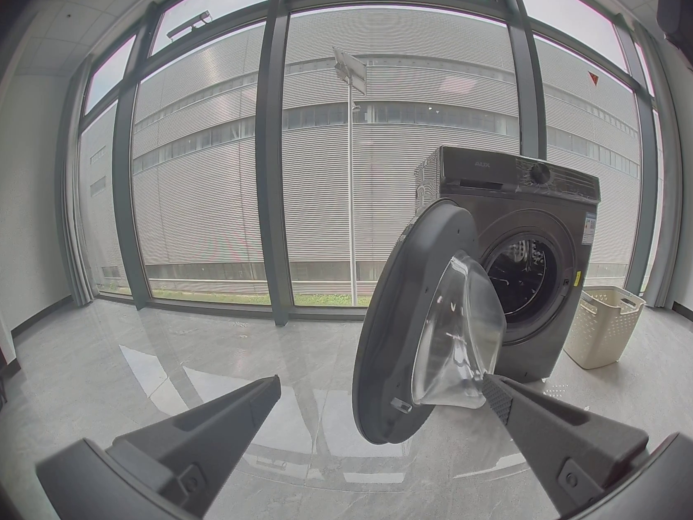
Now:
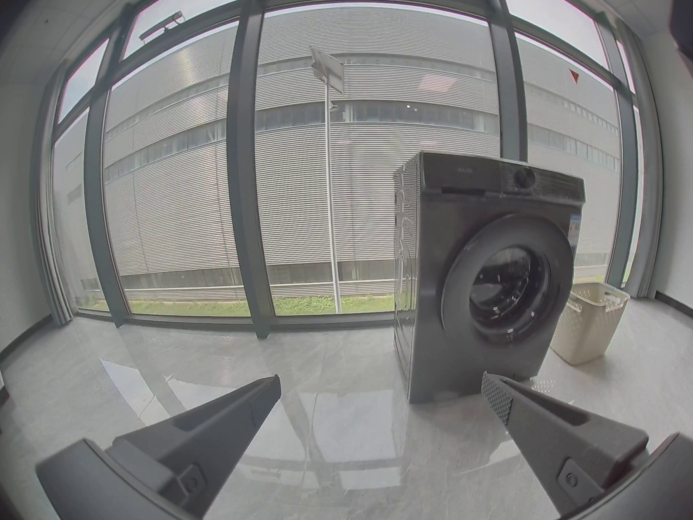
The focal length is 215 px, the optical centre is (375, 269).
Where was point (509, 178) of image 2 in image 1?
[525, 173]
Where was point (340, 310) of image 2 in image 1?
[356, 305]
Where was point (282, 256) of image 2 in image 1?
[302, 252]
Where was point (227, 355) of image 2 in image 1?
[243, 342]
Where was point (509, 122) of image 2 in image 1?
[528, 125]
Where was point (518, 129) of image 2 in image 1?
[538, 132]
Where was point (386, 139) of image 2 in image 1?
[407, 139]
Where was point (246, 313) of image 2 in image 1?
[266, 302]
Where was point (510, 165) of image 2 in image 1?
[525, 161]
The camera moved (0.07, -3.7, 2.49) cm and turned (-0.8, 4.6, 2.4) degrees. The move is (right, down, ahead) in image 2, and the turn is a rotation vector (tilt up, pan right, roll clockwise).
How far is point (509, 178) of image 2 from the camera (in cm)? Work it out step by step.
Match in image 1: (525, 173)
Lens distortion: too large to triangulate
Depth by eye ~ 47.2 cm
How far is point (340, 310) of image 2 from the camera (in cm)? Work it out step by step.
Match in image 1: (356, 305)
Lens distortion: small
Without the rotation = (356, 305) rotated by (0.8, -4.6, -2.4) degrees = (340, 303)
Disparity in y = 303 - 310 = -7 px, too small to triangulate
Depth by eye ~ 127.1 cm
